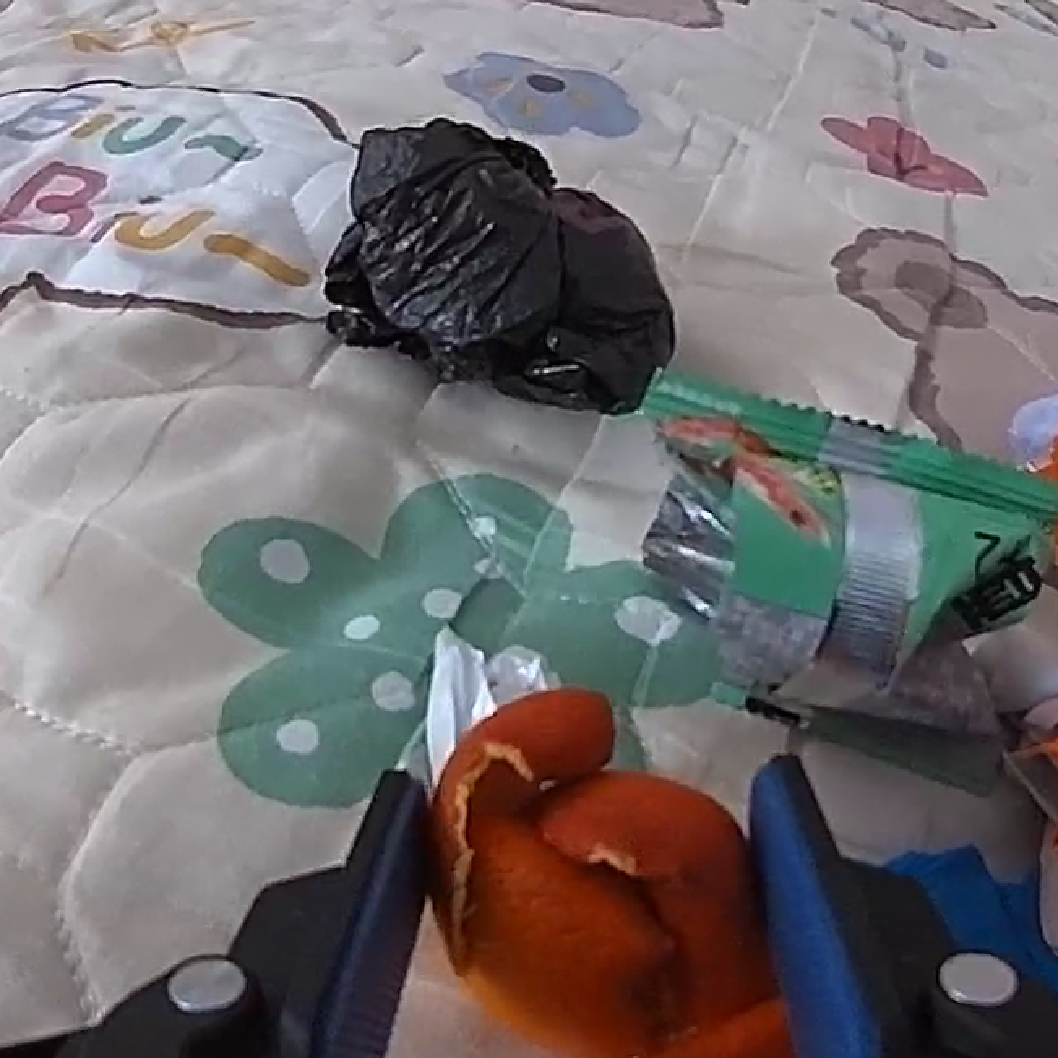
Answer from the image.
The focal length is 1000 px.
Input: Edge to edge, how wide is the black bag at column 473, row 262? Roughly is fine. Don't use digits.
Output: seventy-four millimetres
